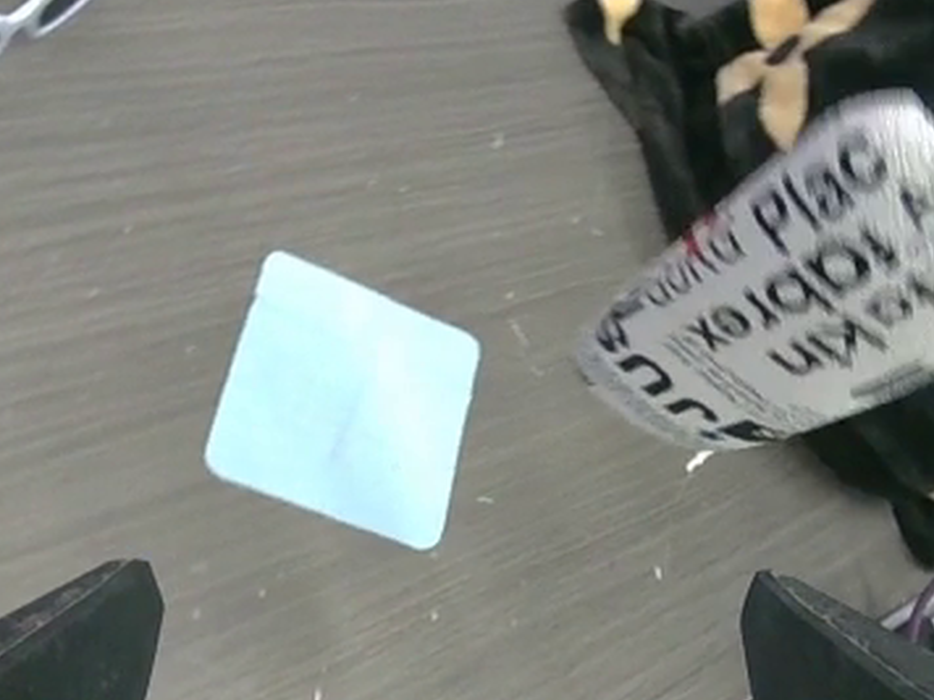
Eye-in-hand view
Operator: For my lab report, what is the width of the light blue square cloth?
[1] 6.6 cm
[2] 27.8 cm
[3] 13.6 cm
[4] 57.0 cm
Robot: 3
Operator: depth of the light blue square cloth
[1] 93.6 cm
[2] 20.6 cm
[3] 56.5 cm
[4] 34.2 cm
Robot: 3
